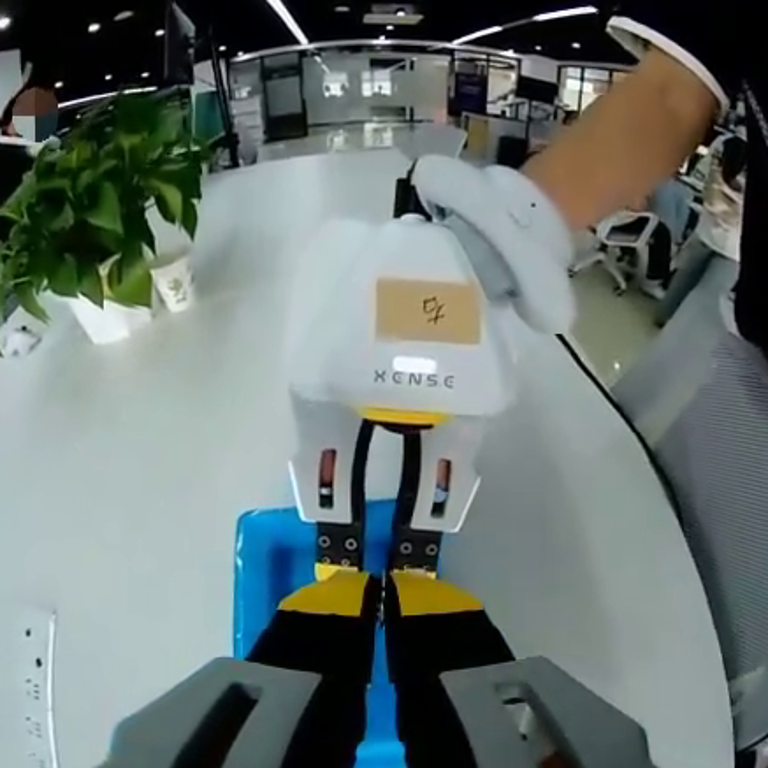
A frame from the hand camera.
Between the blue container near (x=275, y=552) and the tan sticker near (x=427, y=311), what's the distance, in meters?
About 0.227m.
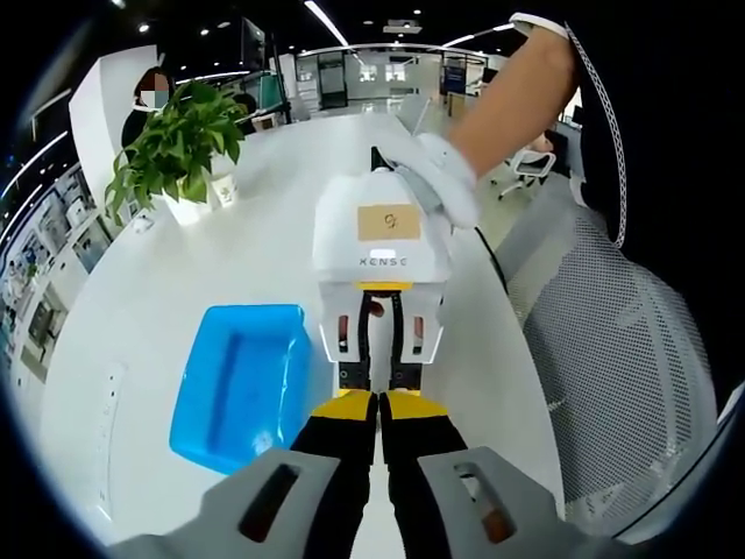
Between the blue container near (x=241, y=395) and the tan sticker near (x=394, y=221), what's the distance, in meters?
About 0.236m.
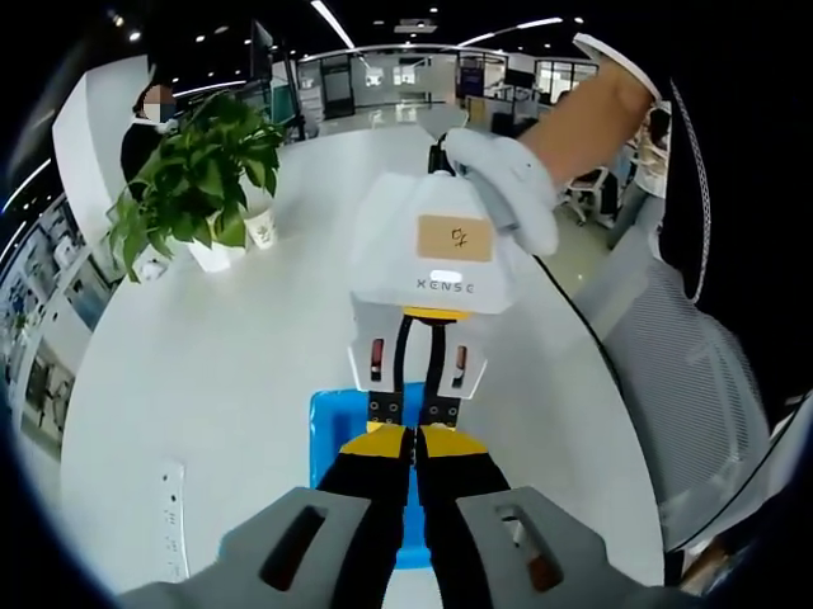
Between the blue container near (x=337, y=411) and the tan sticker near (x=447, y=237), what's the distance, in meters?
About 0.238m.
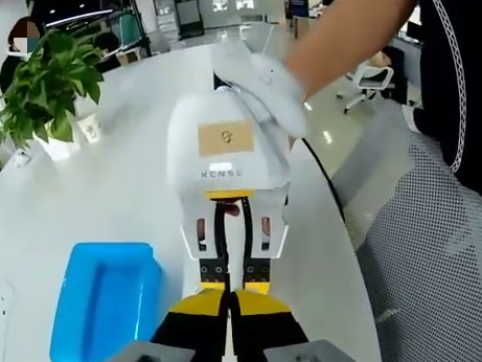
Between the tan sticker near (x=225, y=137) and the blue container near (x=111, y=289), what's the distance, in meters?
About 0.260m.
